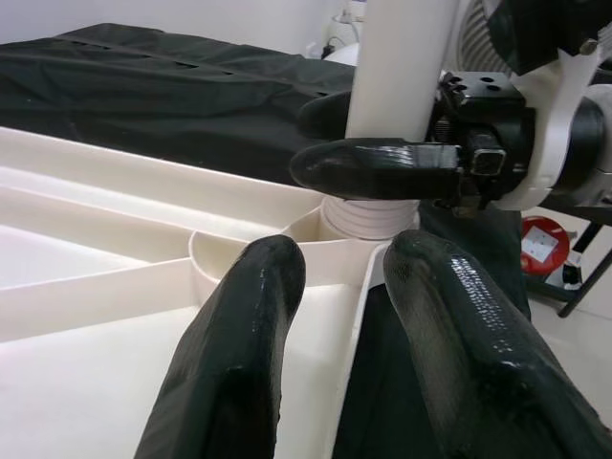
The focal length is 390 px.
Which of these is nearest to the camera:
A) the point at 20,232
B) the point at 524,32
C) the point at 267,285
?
the point at 267,285

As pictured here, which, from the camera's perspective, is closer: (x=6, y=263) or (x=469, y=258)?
(x=469, y=258)

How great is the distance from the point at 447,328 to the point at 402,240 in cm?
3.1

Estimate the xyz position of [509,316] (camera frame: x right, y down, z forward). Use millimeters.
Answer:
(32, 14, 62)

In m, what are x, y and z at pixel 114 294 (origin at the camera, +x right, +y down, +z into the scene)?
(-0.096, 0.032, 0.189)

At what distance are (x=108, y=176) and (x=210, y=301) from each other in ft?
0.764

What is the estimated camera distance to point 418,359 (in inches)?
3.04

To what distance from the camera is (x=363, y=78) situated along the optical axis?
0.575 feet

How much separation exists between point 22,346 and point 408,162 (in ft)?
0.648

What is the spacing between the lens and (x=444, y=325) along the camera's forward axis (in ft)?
0.214

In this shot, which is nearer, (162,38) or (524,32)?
(524,32)

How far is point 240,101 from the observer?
0.421 m

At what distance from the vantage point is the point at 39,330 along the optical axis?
187 millimetres

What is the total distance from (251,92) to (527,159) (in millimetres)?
333

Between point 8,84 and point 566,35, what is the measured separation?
0.517m

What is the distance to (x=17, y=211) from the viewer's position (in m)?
0.236

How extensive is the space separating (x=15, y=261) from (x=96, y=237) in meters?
0.047

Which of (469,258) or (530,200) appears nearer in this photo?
(469,258)

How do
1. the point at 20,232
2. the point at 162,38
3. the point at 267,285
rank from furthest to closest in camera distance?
1. the point at 162,38
2. the point at 20,232
3. the point at 267,285

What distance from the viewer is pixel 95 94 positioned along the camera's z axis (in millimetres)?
423

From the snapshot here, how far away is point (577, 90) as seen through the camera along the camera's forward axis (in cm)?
14.5

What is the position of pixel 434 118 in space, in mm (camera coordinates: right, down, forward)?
(61, -54, 188)

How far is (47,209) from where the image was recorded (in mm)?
231
